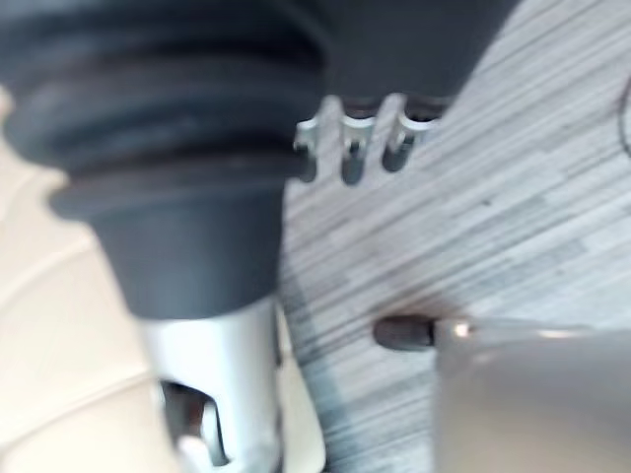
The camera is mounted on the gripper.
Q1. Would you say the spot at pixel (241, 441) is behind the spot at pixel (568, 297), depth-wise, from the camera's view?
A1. no

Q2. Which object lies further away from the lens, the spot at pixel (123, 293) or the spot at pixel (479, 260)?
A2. spot at pixel (479, 260)

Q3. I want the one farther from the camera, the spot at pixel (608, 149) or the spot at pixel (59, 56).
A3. spot at pixel (608, 149)

